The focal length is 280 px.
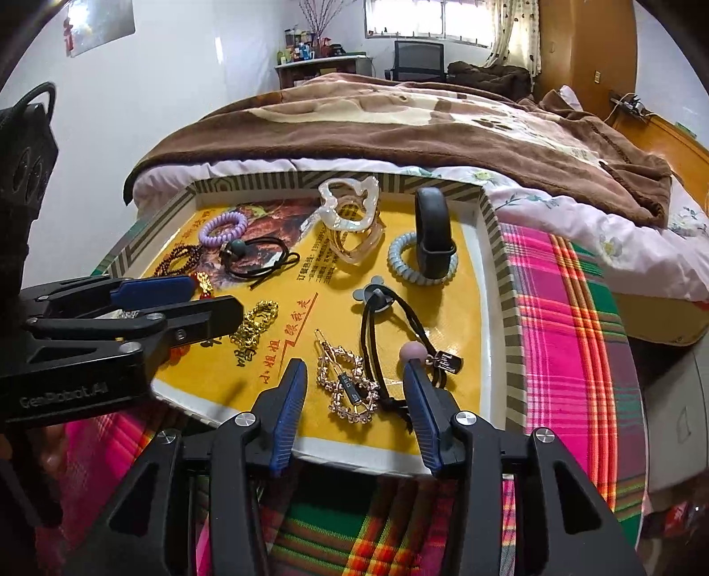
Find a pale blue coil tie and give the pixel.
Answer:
[403, 266]

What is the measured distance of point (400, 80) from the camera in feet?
5.986

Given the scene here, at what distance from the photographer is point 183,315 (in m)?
0.101

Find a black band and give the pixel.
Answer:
(433,234)

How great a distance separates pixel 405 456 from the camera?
115 mm

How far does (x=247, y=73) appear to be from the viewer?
1474 millimetres

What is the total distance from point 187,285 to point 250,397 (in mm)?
83

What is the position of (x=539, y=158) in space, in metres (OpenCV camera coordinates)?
(0.480, -0.342, 0.534)

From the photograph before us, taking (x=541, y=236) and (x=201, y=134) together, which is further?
(x=201, y=134)

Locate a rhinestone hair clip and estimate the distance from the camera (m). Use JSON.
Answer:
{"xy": [348, 384], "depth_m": 0.133}

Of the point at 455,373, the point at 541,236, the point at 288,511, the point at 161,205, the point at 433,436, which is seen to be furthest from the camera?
the point at 161,205

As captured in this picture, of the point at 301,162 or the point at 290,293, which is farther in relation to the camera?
the point at 301,162

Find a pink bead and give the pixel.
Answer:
(412, 352)

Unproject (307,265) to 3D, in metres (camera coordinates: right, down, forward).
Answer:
(-0.036, -0.017, 0.204)

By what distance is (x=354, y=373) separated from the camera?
14.3 cm

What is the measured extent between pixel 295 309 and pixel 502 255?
0.464ft

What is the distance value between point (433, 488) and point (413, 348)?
0.076 metres

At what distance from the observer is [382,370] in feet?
0.482

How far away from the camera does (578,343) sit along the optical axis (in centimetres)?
14.6

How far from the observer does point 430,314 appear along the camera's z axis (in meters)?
0.170

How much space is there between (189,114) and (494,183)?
1.691m
